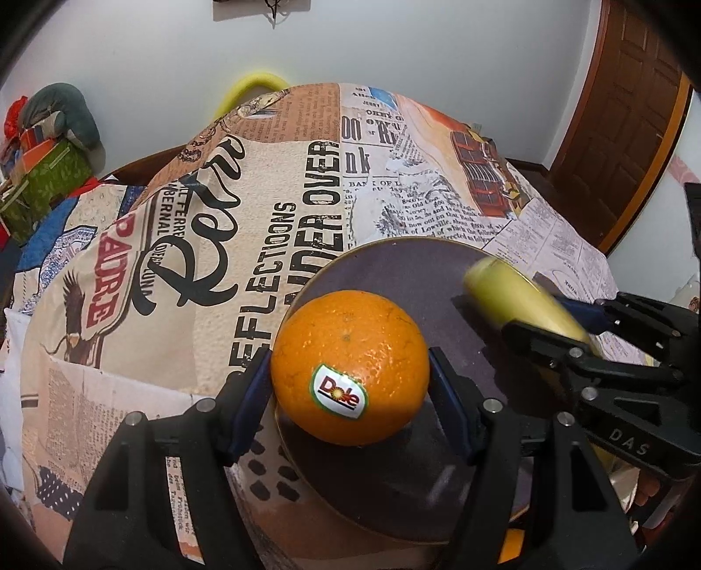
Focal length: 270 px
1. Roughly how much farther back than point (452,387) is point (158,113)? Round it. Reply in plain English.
How much farther point (158,113) is than point (452,387) from the camera: 75 centimeters.
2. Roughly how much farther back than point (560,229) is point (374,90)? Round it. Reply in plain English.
How much farther point (374,90) is than point (560,229) from the camera: 17 centimeters.
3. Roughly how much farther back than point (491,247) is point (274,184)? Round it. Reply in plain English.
How much farther point (274,184) is than point (491,247) from the camera: 6 centimeters.
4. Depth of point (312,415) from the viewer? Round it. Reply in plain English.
Along the camera's viewing axis, point (312,415) is 8 centimeters out.
